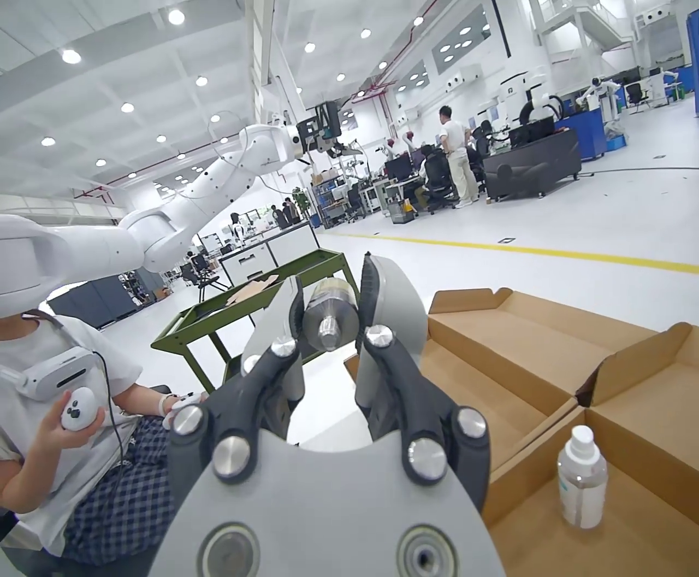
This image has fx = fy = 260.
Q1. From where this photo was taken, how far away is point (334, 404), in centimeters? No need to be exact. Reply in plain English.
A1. The distance between the lens and point (334, 404) is 56 cm.

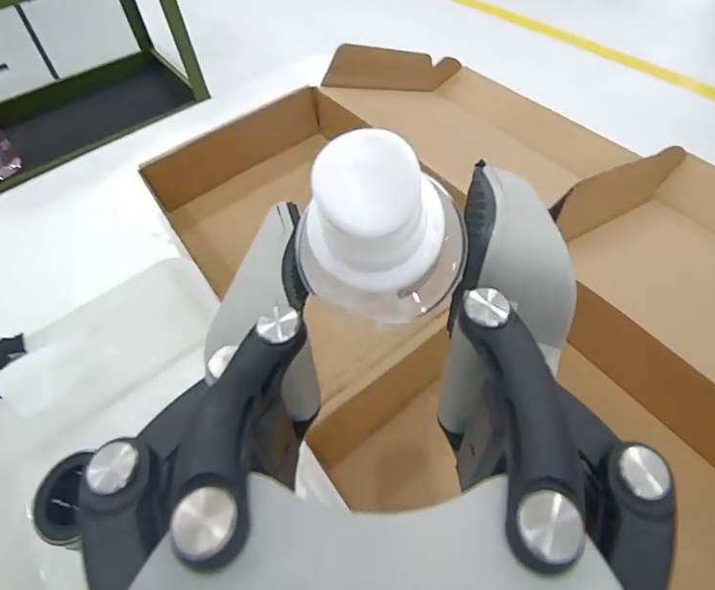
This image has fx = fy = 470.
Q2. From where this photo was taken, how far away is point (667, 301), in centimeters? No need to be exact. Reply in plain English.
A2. The distance between the lens and point (667, 301) is 32 cm.

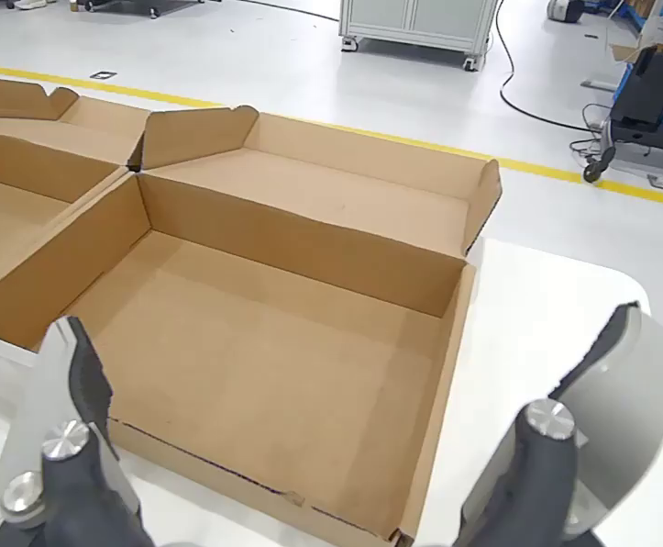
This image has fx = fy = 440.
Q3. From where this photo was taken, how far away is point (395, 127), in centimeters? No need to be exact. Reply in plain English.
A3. The distance between the lens and point (395, 127) is 218 cm.

